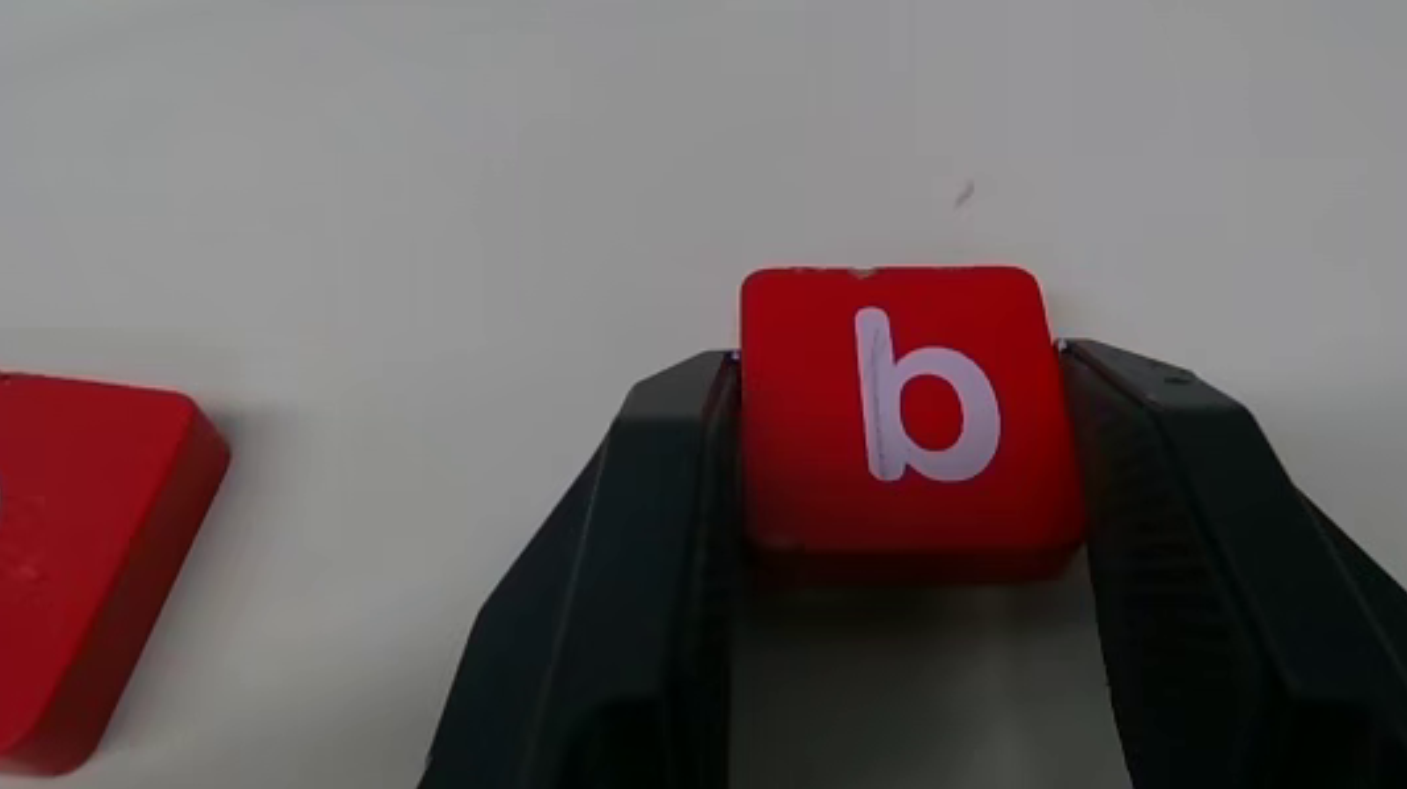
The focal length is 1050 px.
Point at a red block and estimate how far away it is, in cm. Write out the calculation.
Pixel: (85, 476)
Endpoints: (95, 383), (95, 748)
Size in pixels = 748 - 383 = 365 px
Physical size: about 3.2 cm
Depth = focal length * physical size / size in pixels = 1050 * 3.2 / 365 = 9.2 cm
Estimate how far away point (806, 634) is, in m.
0.101
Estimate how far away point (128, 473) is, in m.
0.093
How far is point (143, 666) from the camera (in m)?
0.092
